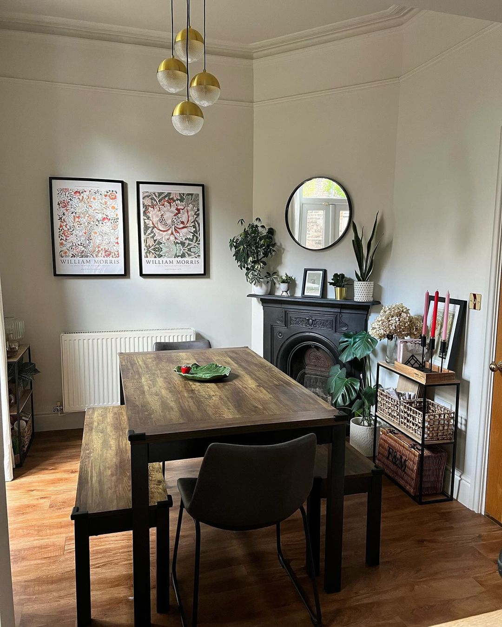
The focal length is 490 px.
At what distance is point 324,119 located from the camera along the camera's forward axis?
12.8 ft

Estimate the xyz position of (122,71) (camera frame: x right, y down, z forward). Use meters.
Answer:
(-1.02, -1.92, 3.91)

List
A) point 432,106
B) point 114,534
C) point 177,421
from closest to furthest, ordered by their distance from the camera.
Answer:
point 177,421
point 114,534
point 432,106

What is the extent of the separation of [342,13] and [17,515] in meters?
3.89

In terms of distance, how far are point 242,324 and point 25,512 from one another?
229 centimetres

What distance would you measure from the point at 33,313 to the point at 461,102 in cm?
338

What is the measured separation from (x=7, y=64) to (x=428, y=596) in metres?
4.29

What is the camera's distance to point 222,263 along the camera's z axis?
4320 mm

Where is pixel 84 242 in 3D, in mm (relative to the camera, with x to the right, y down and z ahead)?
(-1335, -568, 3951)

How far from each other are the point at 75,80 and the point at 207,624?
3.76 m

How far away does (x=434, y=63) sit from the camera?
3209 millimetres

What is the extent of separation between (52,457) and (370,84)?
11.8 ft

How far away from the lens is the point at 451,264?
306 cm

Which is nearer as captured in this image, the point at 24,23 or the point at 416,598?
the point at 416,598

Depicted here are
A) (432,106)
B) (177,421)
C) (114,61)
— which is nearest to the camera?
(177,421)

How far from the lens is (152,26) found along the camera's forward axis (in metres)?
3.73

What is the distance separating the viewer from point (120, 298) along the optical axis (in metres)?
4.11

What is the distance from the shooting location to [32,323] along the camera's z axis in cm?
393

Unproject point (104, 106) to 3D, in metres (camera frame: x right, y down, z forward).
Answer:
(-1.16, -1.64, 3.90)

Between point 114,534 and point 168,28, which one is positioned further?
point 168,28

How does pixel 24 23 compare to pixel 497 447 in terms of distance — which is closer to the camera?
pixel 497 447

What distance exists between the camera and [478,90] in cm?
279

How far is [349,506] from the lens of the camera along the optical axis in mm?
2895
